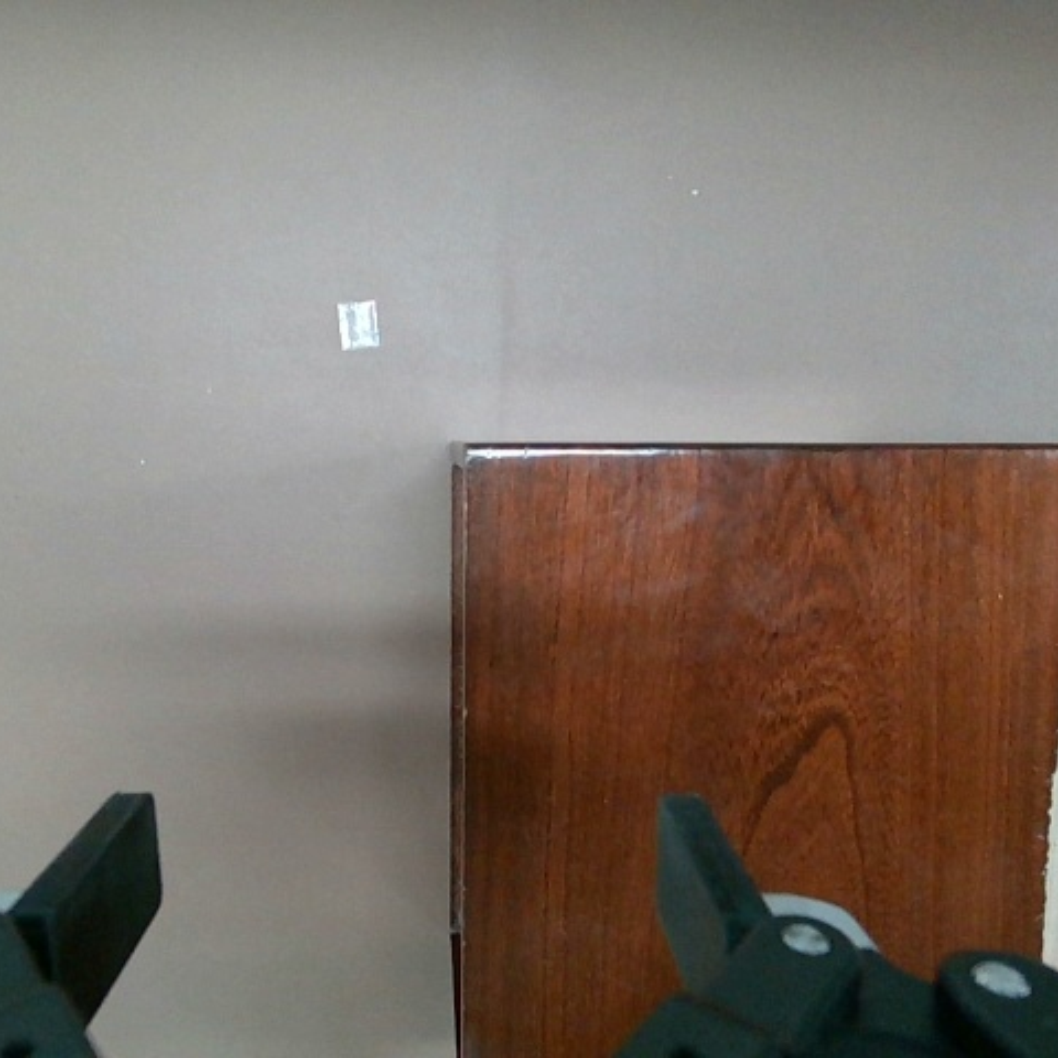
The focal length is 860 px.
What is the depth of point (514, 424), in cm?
55.4
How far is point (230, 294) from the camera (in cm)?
54.3
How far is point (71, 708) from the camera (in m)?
0.578
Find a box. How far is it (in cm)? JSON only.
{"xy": [761, 728], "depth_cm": 36.1}
